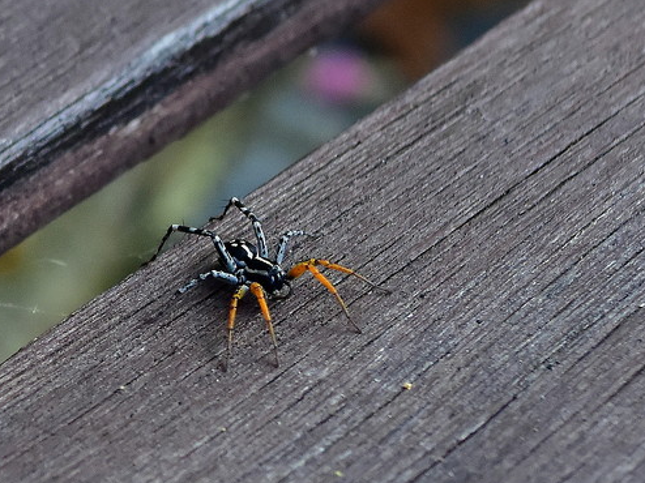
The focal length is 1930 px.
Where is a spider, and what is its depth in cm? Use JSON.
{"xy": [260, 269], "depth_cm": 17.5}
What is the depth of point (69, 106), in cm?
18.2
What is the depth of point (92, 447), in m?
0.158
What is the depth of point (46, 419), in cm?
16.0
